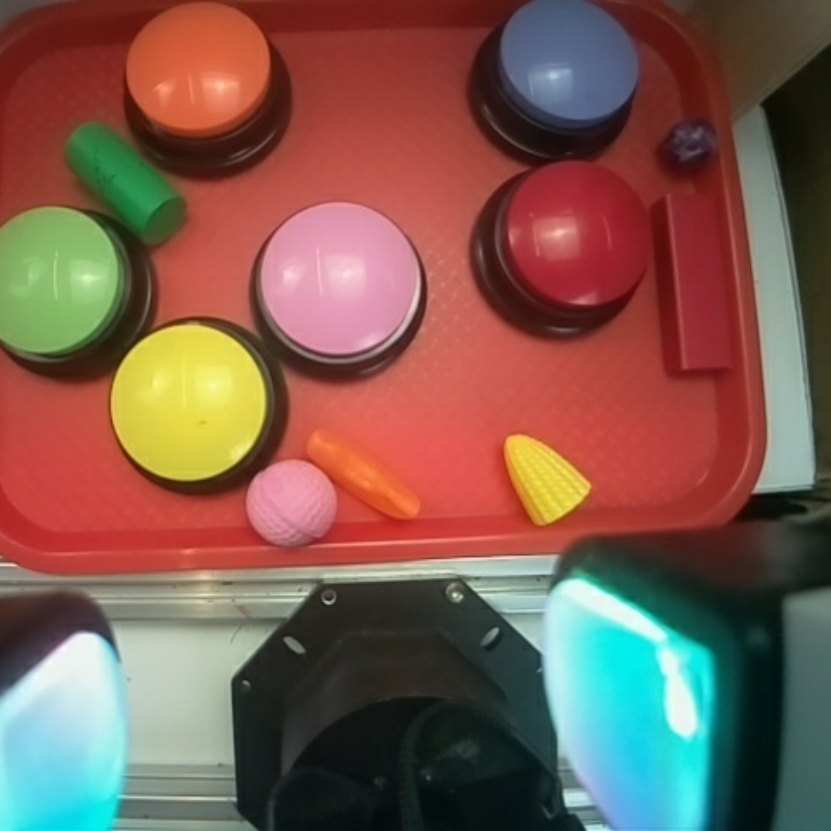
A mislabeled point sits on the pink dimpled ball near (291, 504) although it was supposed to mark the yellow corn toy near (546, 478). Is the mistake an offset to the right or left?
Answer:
left
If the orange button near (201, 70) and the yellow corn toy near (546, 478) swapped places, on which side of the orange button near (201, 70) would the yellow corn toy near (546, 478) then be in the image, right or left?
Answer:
left
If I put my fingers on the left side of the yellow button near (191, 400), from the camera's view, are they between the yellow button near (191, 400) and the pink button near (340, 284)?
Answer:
no
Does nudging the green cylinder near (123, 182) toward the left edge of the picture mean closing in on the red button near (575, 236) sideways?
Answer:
no
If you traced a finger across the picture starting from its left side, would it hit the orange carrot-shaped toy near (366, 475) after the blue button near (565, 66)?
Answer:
no
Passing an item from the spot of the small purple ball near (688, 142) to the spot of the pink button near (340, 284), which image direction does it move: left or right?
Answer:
left
